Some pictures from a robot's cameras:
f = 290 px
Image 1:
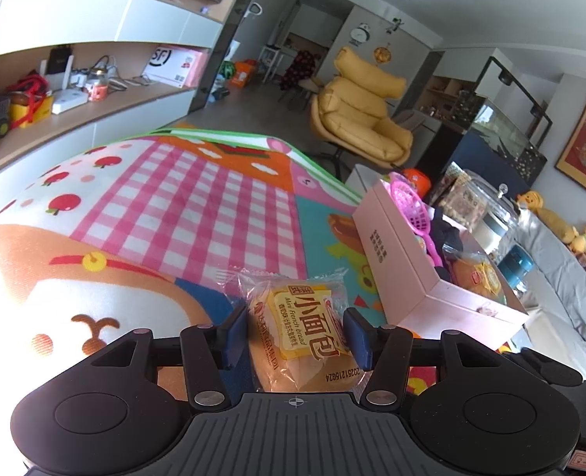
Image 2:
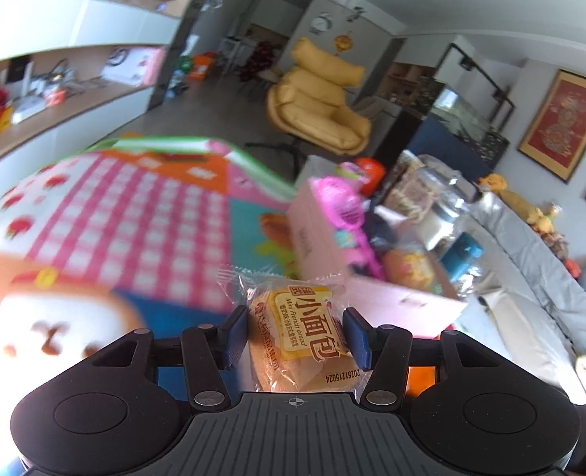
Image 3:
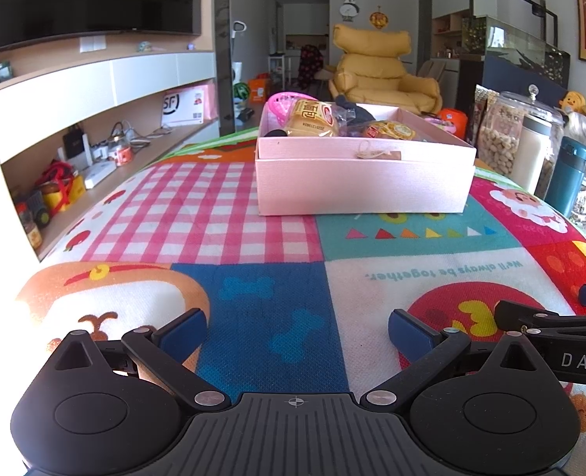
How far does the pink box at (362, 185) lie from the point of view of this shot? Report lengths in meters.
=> ~0.23 meters
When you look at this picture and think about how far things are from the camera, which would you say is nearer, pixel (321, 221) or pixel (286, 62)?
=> Pixel (321, 221)
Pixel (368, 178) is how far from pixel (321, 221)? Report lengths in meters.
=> ~0.05 meters
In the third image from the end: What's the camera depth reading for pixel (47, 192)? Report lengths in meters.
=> ~0.19 meters
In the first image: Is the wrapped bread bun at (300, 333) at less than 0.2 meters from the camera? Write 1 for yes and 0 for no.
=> 1
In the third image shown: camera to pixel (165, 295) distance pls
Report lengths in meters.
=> ~0.17 meters
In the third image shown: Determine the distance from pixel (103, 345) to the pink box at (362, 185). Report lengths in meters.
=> ~0.21 meters
